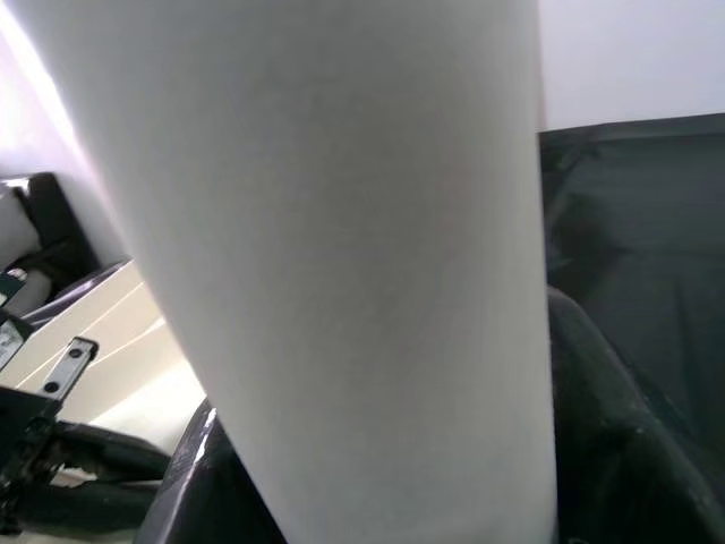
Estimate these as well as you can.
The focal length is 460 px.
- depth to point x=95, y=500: 192mm.
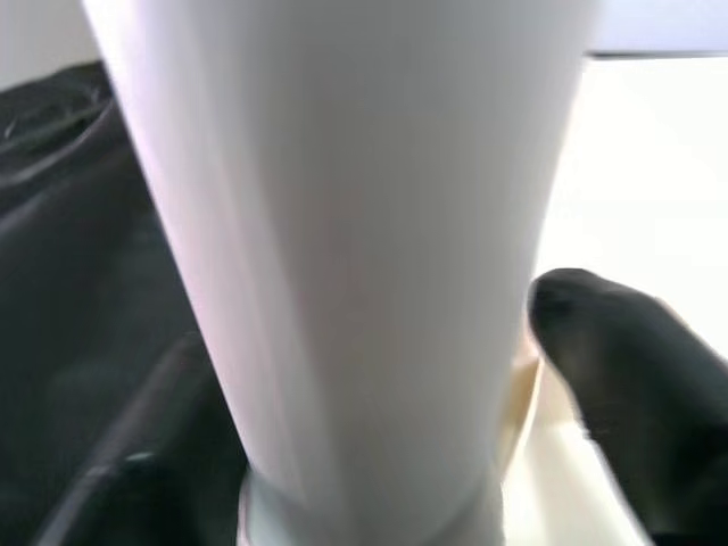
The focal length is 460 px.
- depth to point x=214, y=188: 45mm.
